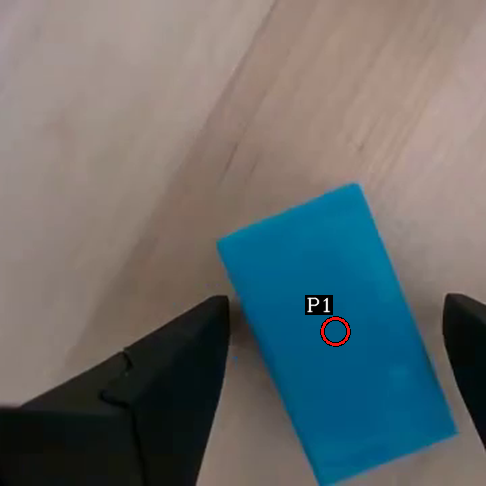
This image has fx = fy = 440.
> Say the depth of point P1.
About 97 mm.
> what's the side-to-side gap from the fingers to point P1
Looks like 3 mm left.
